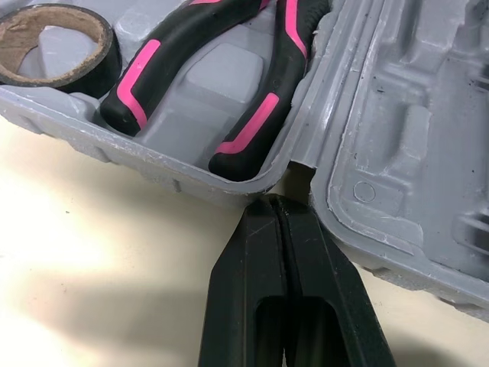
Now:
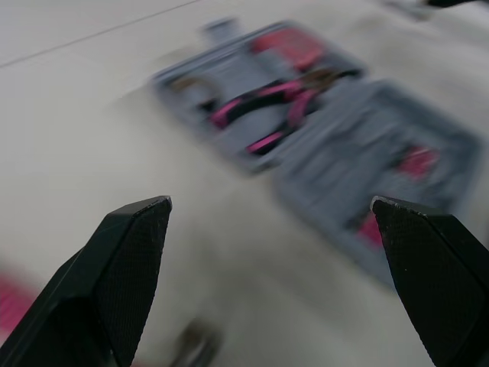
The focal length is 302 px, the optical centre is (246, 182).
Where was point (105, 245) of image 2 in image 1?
on the gripper
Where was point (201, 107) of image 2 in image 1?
[79, 82]
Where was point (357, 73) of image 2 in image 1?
out of view
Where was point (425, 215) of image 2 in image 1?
on the gripper
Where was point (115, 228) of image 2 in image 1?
on the gripper
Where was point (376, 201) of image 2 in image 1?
on the gripper
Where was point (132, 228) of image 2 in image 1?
on the gripper
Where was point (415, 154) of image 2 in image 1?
out of view
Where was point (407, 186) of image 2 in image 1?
out of view
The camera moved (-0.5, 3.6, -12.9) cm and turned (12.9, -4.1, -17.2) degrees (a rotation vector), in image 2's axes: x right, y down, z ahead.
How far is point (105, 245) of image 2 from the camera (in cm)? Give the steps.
Same point in image 1: it moves with the camera, so can't triangulate
Depth ~ 6.4 cm
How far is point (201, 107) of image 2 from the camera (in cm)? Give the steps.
Same point in image 1: (79, 82)
Lens distortion: small
Corrected for the turn = (79, 82) rotated by (-12.9, 4.1, 17.2) degrees = (139, 117)
Parallax in x = 139 - 201 = -62 px
Pixels from centre = 139 - 246 = -107 px
Depth = (focal length * move right - pixels from centre * move ahead) / parallax = (302 * (-0.5) - (-107) * (-12.9)) / (-62) = (-151 - 1380.3) / (-62) = -1531.3 / (-62) = 24.7 cm
